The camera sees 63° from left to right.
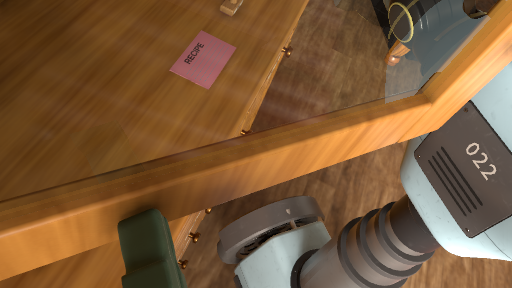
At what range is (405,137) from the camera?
0.32 metres

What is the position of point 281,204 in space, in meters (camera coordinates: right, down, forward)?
(0.073, 0.173, 1.197)

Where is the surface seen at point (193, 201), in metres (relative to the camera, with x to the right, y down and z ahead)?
(-0.034, 0.031, 0.229)

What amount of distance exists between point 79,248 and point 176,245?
1.893 feet

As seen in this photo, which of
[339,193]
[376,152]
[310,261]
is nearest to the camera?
[310,261]

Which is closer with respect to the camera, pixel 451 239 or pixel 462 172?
pixel 462 172

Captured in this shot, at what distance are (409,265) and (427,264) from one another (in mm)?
994

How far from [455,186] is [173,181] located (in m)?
0.46

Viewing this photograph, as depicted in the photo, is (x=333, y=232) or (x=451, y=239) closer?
(x=451, y=239)

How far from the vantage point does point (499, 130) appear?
1.577 ft

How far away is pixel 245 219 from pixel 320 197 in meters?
0.58

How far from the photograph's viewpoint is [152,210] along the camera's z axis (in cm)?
20.1

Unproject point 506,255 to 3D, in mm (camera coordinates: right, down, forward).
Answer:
(310, 138, 518)

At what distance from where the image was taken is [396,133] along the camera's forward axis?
0.30 m

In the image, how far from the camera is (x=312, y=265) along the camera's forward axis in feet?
3.26

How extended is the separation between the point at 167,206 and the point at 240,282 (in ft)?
3.58

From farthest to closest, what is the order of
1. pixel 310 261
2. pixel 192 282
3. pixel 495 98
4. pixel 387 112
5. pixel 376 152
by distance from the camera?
pixel 376 152, pixel 192 282, pixel 310 261, pixel 495 98, pixel 387 112

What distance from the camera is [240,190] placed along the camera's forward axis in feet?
0.82

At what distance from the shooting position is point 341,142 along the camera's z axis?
263mm

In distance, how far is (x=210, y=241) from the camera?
145.4 cm

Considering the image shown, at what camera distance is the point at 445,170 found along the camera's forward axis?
55.7 cm

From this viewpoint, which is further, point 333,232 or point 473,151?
point 333,232

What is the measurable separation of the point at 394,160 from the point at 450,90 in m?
1.72
